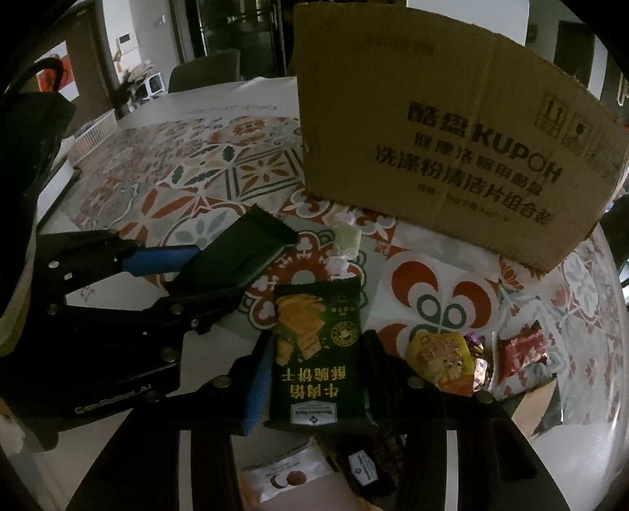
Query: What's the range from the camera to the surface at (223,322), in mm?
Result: 139 mm
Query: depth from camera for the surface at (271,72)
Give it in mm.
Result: 1177 mm
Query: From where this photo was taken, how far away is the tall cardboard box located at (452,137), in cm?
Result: 10.4 cm
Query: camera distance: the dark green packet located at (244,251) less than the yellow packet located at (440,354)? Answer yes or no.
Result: no
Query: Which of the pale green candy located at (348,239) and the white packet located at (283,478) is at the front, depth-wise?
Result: the white packet
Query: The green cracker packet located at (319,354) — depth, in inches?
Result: 4.3 in
